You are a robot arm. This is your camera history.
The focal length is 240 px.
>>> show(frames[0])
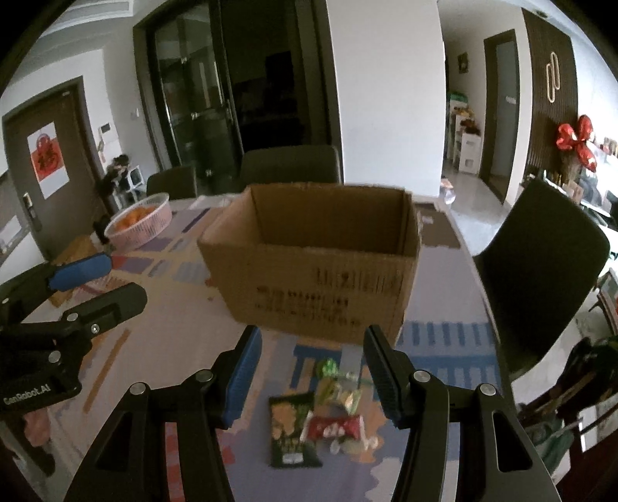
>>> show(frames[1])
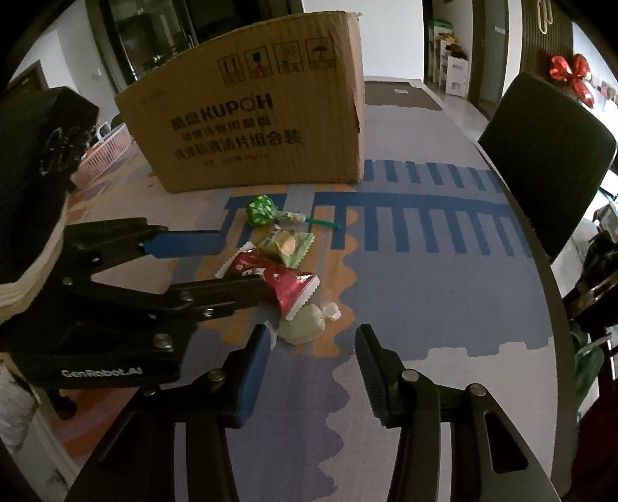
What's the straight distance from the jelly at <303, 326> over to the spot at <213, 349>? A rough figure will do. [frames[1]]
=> 7 cm
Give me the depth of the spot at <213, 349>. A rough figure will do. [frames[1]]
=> 14 cm
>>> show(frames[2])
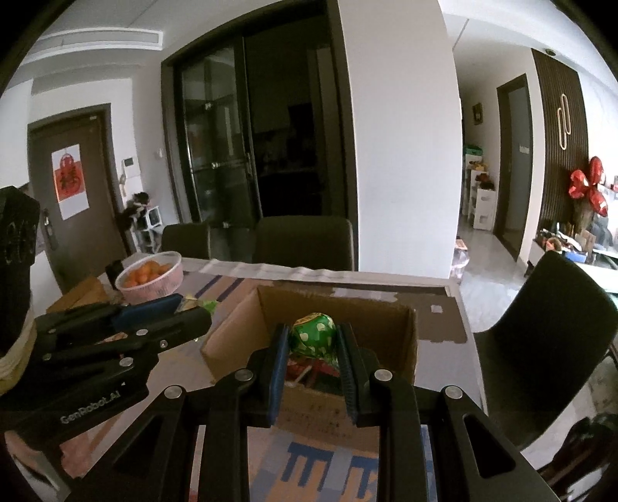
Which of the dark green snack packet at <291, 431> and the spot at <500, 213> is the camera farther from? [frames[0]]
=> the spot at <500, 213>
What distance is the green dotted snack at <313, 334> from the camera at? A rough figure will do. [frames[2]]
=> 11 cm
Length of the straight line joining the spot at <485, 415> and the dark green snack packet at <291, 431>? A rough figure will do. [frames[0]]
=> 22 cm
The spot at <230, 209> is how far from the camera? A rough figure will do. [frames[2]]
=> 183 cm
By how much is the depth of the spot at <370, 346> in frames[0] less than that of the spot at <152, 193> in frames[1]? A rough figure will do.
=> 17 cm
